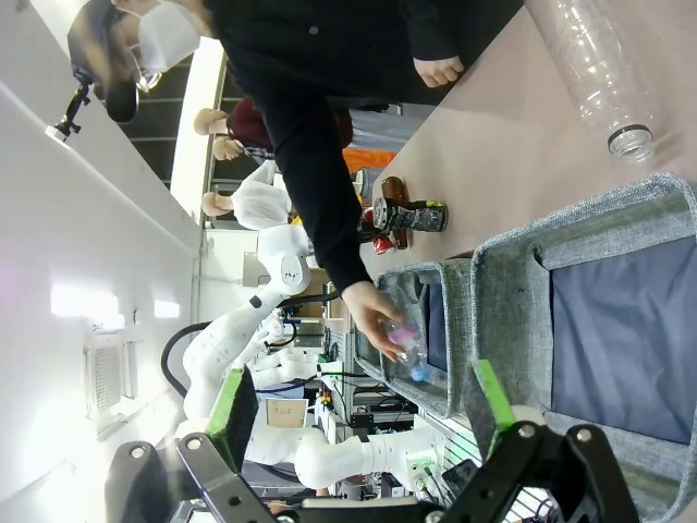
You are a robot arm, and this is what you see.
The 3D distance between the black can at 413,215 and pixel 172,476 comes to 64.4 cm.
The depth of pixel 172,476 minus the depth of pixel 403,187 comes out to -84.8 cm.
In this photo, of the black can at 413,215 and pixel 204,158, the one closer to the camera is the black can at 413,215.
